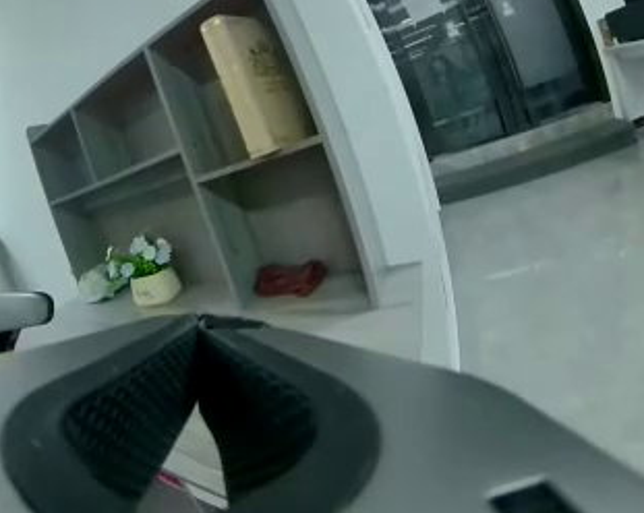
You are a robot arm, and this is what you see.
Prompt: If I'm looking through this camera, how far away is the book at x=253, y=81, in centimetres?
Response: It's roughly 40.8 centimetres from the lens.

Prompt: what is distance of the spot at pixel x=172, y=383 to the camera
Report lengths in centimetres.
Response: About 9.0 centimetres from the camera.

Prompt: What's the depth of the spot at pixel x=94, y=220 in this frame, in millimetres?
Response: It's roughly 852 millimetres from the lens.

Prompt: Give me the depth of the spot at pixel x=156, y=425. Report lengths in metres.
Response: The depth is 0.082 metres.

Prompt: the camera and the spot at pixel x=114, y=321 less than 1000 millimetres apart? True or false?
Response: true

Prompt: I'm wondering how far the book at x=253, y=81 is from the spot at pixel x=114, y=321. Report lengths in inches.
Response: ~26.3 inches

